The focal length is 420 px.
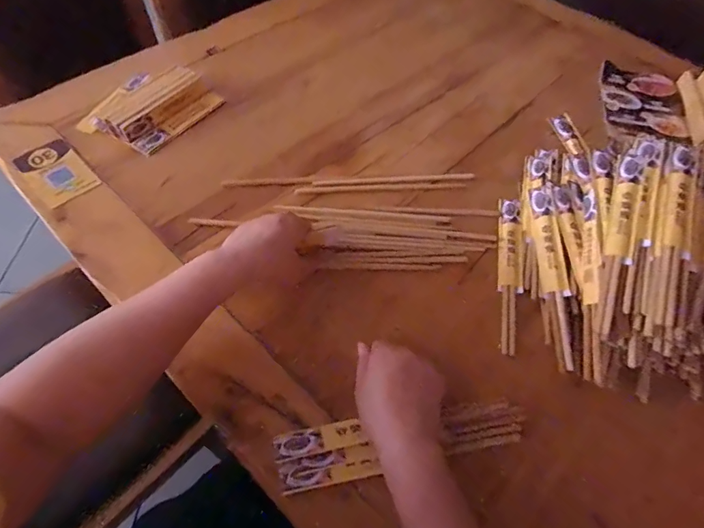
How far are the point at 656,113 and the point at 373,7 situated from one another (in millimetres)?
594

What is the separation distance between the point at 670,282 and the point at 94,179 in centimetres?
71.7

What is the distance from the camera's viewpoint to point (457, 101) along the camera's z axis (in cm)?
76.8

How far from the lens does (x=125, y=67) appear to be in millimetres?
725

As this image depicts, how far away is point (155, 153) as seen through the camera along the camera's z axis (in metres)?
0.622

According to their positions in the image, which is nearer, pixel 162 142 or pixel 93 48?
pixel 162 142

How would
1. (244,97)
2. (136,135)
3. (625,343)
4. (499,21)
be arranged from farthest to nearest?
(499,21) > (244,97) > (136,135) > (625,343)

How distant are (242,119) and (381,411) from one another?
1.664 feet

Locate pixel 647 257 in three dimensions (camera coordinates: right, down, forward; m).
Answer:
(0.317, -0.007, 0.456)

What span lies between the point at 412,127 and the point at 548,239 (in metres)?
0.307

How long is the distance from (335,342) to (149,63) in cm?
61.4

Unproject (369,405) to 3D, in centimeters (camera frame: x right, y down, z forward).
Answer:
(1.7, 13.6, 40.4)

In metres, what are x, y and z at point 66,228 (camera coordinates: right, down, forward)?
(-0.369, -0.045, 0.540)

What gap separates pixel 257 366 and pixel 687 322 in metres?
0.439

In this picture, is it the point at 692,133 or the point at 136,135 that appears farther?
the point at 692,133

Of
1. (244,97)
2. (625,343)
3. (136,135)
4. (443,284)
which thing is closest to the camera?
(625,343)

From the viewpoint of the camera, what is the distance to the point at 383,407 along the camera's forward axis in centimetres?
39.6

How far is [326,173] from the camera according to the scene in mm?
626

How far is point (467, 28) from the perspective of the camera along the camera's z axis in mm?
916

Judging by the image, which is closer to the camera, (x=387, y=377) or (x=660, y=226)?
(x=387, y=377)

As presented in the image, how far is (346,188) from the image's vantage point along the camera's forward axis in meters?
0.609

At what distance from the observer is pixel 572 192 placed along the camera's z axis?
1.835ft

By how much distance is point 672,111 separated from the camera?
2.572 ft
